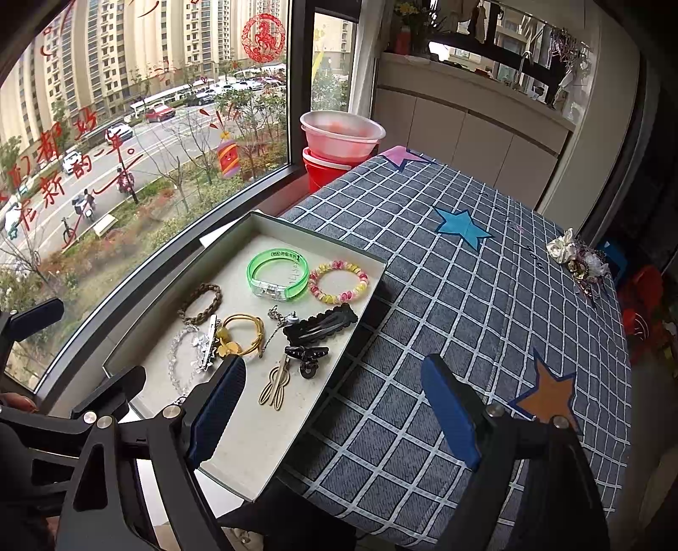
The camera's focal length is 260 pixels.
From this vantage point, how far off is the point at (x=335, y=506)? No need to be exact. about 0.17 meters
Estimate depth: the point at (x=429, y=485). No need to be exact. about 0.18 meters
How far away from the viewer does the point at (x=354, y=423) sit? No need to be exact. about 0.22 meters
